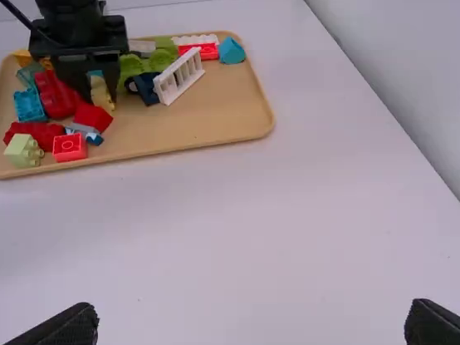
[request] Can you see if the block near 22,150 is left of the fingertips? (yes/no)
[reply] yes
[request] how far do the fingers have to go forward to get to the block near 22,150
Give it in centimeters.
[reply] 29.2 cm
